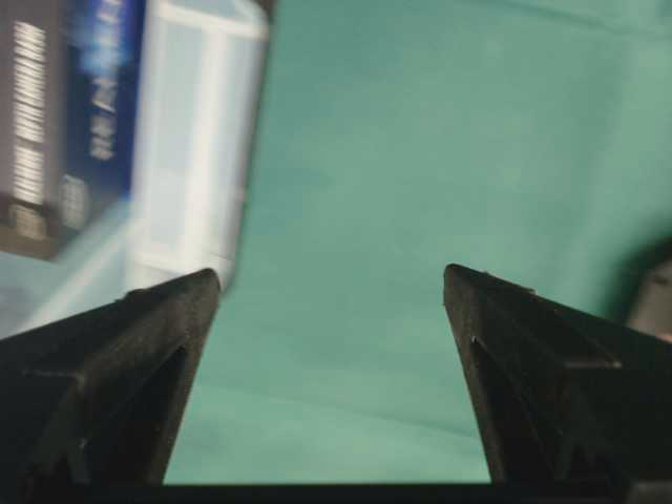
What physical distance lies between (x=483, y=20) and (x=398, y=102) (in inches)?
2.05

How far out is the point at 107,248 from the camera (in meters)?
0.31

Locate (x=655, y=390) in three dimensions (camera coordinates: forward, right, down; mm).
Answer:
(85, 40, 16)

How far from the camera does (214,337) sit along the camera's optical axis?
1.252 feet

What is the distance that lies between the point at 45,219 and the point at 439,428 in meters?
0.25

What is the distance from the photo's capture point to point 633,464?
79 mm

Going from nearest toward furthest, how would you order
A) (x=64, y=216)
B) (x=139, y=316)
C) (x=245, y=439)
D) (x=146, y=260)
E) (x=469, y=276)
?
1. (x=139, y=316)
2. (x=469, y=276)
3. (x=146, y=260)
4. (x=64, y=216)
5. (x=245, y=439)

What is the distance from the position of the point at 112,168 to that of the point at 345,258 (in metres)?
0.13

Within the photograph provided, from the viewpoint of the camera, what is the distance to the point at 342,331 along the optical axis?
37.5 centimetres

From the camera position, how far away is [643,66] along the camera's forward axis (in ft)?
1.02

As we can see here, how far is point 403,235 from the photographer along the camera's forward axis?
350 millimetres

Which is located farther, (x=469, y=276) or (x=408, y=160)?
(x=408, y=160)

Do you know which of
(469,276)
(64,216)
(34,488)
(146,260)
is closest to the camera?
(34,488)

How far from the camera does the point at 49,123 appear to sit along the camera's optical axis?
234mm

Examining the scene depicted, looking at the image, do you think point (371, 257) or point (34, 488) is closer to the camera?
point (34, 488)

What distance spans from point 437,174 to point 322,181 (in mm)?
57

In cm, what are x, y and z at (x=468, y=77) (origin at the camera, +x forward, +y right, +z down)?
(31.8, 6.2, -8.6)

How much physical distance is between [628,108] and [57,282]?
26.3cm

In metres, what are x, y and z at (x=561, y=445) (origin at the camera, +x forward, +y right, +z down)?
(0.103, 0.034, 0.028)

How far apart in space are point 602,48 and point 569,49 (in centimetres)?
1.4

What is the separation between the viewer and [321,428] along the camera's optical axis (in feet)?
1.31

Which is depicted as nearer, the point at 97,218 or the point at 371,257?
the point at 97,218

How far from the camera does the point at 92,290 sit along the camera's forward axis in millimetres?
297
